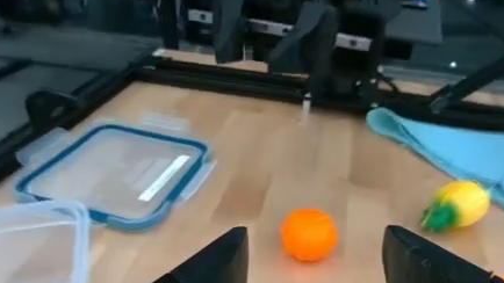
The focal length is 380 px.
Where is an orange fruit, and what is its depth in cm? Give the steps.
Location: (308, 229)
Edges: (281, 235), (337, 235)
Apparent span = 337 − 281 = 56 px
True span ≈ 5.1 cm
Distance from the camera = focal length × true span / apparent span = 380 × 5.1 / 56 = 34.6 cm
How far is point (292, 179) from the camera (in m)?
0.46
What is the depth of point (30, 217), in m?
0.29
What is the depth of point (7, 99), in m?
2.30
